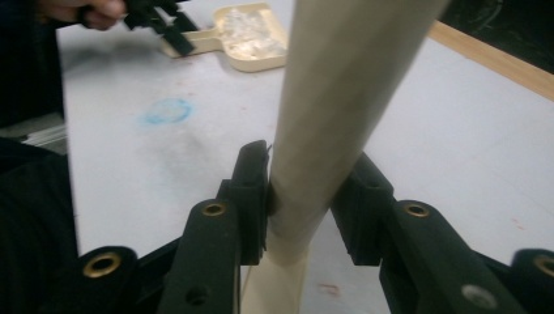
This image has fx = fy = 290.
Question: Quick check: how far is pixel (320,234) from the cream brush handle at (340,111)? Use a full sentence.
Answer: From pixel (320,234) to the cream brush handle at (340,111) it is 0.177 m.

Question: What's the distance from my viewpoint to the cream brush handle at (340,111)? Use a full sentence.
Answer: The cream brush handle at (340,111) appears at a camera distance of 0.062 m.

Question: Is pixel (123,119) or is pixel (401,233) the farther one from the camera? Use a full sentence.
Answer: Of pixel (123,119) and pixel (401,233), the camera is farther from pixel (123,119).

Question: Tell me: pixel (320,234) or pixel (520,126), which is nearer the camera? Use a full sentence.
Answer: Looking at pixel (320,234) and pixel (520,126), what sits nearer the lens is pixel (320,234).

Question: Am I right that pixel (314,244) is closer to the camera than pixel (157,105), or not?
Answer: yep

